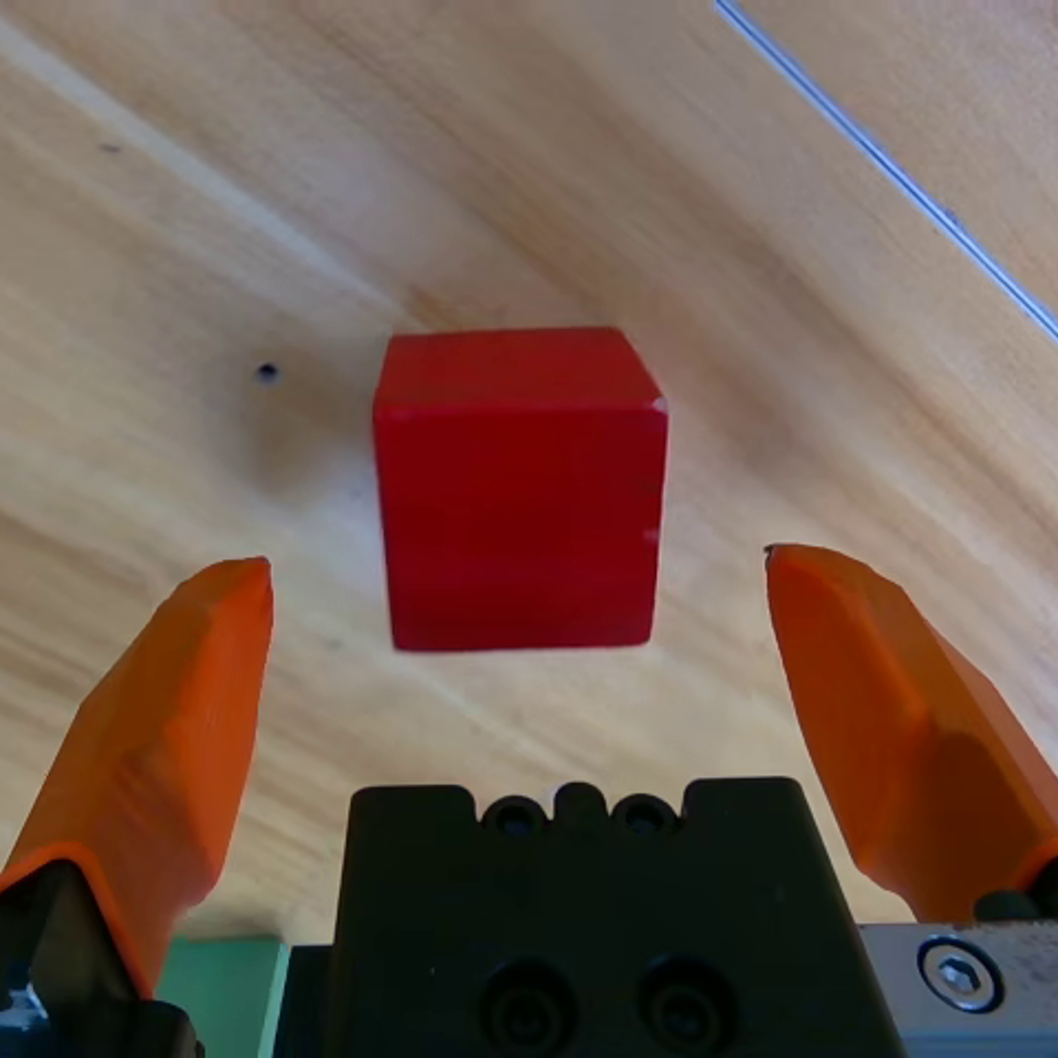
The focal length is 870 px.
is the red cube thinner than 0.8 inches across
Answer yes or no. no
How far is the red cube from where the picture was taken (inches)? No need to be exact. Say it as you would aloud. five inches
